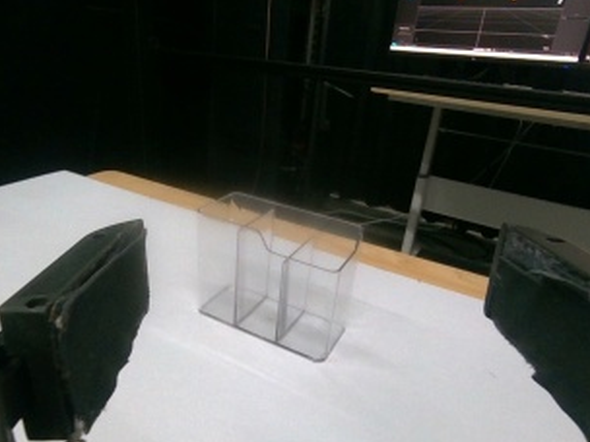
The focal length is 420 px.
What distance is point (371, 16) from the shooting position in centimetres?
195.9

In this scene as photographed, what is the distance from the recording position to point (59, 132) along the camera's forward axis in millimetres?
1368

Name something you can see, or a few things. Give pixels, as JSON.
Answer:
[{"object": "clear compartment organizer", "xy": [278, 274]}]

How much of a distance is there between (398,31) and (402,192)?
2.892 feet

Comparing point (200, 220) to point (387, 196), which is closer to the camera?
point (200, 220)

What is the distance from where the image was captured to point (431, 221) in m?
2.224

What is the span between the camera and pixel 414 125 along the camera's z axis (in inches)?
81.54

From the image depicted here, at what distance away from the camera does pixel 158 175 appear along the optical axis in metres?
1.701

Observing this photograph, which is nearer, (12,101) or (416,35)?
(12,101)

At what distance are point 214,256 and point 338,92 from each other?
1934 mm

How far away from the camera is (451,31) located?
1492mm

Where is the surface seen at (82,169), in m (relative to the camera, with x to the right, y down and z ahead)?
(-0.773, -0.187, 1.495)

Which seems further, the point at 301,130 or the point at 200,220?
the point at 301,130

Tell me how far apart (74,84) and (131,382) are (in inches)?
53.29

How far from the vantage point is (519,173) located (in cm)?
180.5

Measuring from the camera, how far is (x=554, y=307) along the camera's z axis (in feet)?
0.245

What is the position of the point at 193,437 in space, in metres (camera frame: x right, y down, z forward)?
(-0.066, 0.139, 0.266)

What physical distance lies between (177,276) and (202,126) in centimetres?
135.4
